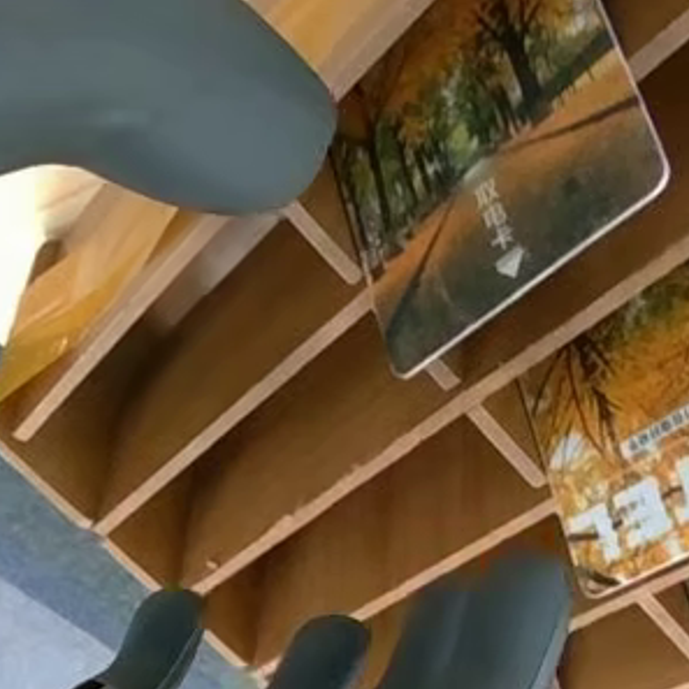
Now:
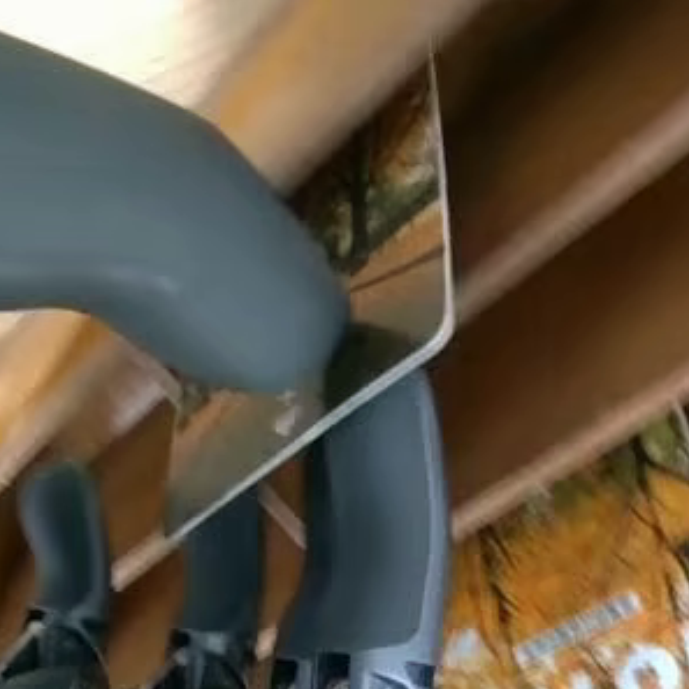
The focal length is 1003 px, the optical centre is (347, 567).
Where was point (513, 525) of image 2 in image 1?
[611, 334]
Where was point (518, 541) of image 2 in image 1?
[616, 348]
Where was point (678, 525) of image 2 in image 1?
out of view
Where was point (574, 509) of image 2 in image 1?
[670, 313]
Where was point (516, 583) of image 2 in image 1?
[617, 386]
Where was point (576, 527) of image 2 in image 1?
[673, 329]
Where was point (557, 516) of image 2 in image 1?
[654, 321]
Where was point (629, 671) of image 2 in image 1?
out of view
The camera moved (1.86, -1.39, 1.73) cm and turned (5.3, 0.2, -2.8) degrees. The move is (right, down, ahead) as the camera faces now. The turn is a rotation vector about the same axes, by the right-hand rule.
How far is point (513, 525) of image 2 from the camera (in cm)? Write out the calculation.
Same point in image 1: (611, 334)
Lens distortion: small
Corrected for the turn = (611, 334) rotated by (-5.3, -0.2, 2.8) degrees = (612, 443)
Disparity in x = 612 - 513 = 99 px
Pixels from centre = 612 - 347 = 265 px
Depth = (focal length · move right - pixels from centre · move ahead) / disparity = (1003 · 1.86 - 265 · 1.73) / 99 = (1865.58 - 458.45) / 99 = 1407.13 / 99 = 14.2 cm
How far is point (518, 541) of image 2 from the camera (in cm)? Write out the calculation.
Same point in image 1: (616, 348)
Lens distortion: small
Corrected for the turn = (616, 348) rotated by (-5.3, -0.2, 2.8) degrees = (616, 457)
Disparity in x = 616 - 518 = 98 px
Pixels from centre = 616 - 347 = 269 px
Depth = (focal length · move right - pixels from centre · move ahead) / disparity = (1003 · 1.86 - 269 · 1.73) / 98 = (1865.58 - 465.37) / 98 = 1400.21 / 98 = 14.3 cm
